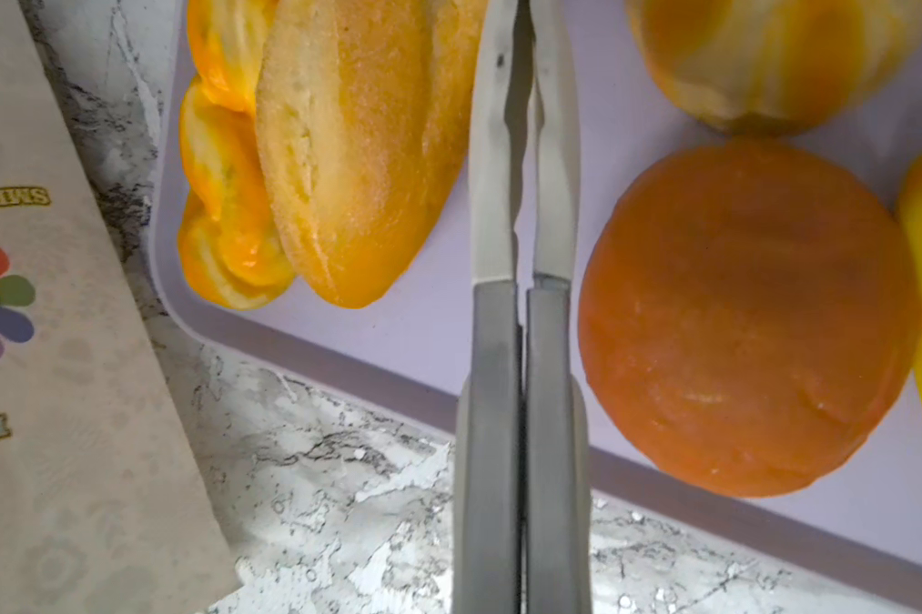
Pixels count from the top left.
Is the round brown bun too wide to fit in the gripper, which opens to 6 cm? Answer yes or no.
yes
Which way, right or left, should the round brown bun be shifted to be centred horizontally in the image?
left
